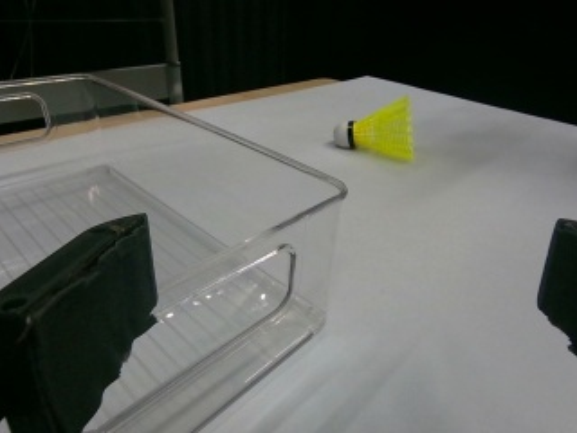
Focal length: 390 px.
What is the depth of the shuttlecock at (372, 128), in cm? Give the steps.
Real size ≈ 7.6 cm
Endpoints: (336, 128), (412, 128)
Size in pixels = 412 - 336 = 76 px
Depth = focal length × real size / size in pixels = 390 × 7.6 / 76 = 39.0 cm
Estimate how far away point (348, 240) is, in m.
0.271
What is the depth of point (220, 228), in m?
0.251
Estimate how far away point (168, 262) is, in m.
0.238
